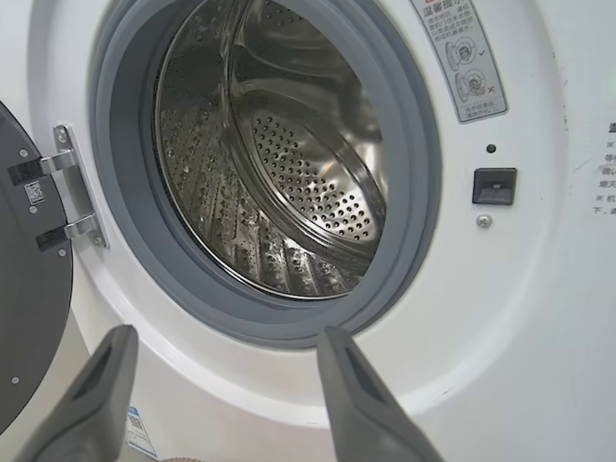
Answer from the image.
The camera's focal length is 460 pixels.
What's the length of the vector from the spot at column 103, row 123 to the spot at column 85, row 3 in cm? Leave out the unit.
9.7

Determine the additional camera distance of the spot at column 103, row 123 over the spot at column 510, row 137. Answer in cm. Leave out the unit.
12.3

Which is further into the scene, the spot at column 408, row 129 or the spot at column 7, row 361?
spot at column 7, row 361

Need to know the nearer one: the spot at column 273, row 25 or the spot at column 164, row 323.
spot at column 164, row 323

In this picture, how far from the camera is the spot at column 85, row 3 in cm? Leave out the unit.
34.6

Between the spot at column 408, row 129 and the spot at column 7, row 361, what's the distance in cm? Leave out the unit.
40.7

